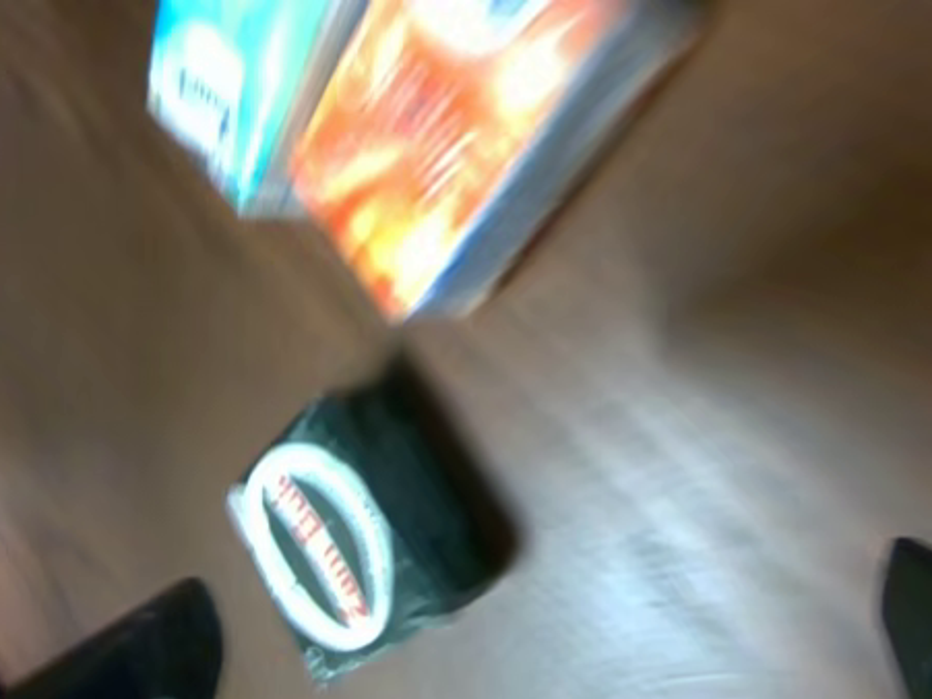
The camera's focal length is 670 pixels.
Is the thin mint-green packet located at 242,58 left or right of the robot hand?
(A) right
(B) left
(B)
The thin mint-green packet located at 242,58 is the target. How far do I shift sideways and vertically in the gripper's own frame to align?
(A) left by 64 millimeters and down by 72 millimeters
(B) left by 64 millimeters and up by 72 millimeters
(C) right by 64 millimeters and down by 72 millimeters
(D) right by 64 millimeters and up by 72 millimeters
(B)
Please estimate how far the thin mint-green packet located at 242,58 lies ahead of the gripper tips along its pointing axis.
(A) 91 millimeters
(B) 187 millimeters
(A)
